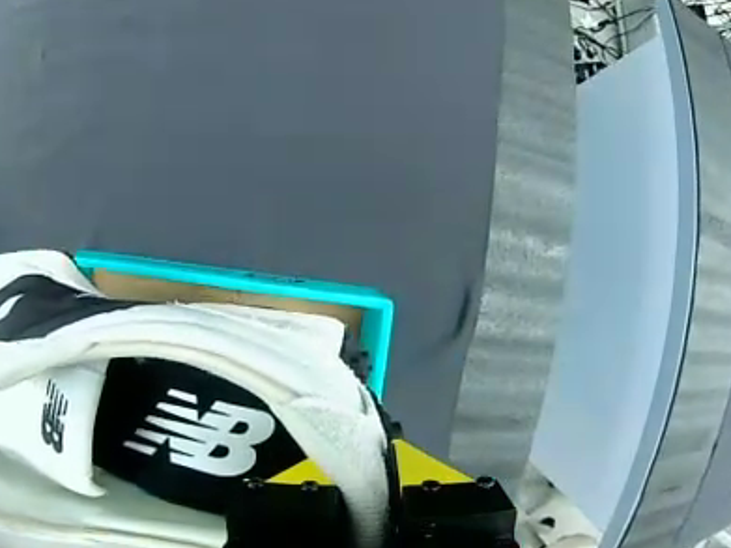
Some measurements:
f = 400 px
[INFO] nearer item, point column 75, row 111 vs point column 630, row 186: point column 75, row 111
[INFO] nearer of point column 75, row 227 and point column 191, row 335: point column 191, row 335
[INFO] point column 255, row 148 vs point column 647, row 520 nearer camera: point column 255, row 148
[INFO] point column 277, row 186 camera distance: 44.4 centimetres
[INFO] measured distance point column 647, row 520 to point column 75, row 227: 111.7 centimetres
